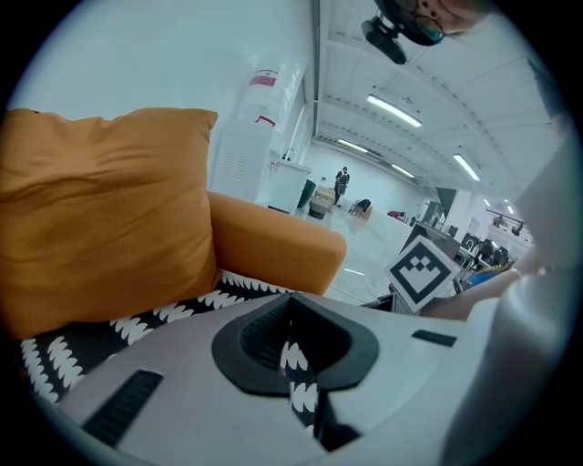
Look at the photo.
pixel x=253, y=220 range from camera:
26.2 centimeters
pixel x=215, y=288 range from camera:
23.9 centimeters
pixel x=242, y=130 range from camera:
55.1 centimeters
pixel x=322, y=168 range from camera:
432.4 centimeters
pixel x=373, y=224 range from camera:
316.6 centimeters
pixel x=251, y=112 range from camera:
55.0 centimeters
